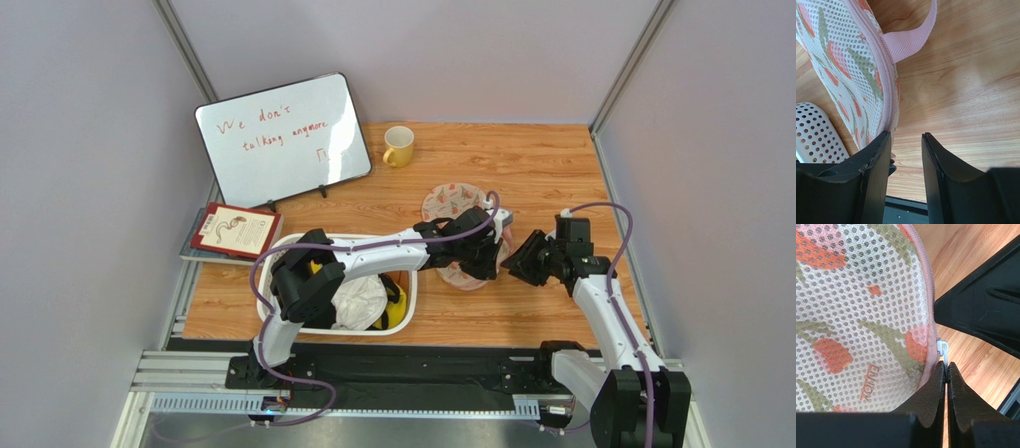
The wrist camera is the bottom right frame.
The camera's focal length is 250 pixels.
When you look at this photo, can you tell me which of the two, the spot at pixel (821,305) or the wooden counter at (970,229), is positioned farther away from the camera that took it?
the wooden counter at (970,229)
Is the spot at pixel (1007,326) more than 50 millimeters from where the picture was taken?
yes
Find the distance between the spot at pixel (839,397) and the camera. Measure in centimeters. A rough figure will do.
15 centimeters
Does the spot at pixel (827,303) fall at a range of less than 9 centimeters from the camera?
no
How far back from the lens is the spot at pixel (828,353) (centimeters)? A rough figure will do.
14 centimeters
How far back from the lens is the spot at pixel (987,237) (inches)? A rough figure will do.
9 inches
